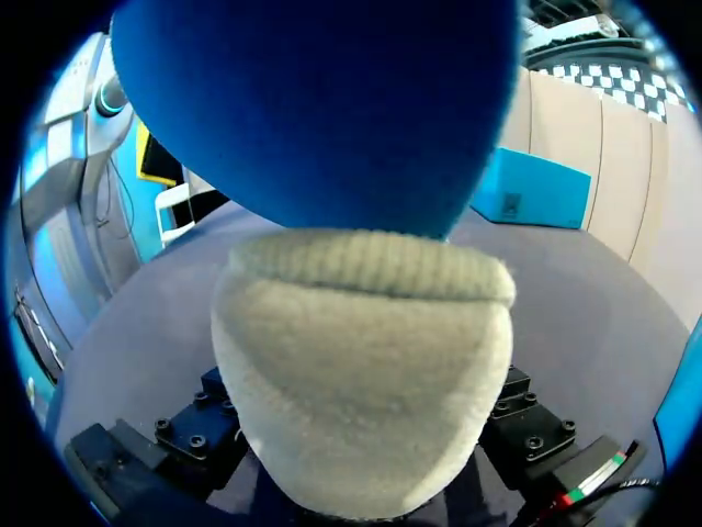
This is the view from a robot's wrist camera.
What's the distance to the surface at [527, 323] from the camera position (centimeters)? 16.6
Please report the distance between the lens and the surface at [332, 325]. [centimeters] 4.1
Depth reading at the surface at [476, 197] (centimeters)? 42.3
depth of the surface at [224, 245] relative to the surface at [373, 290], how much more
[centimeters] 27.6
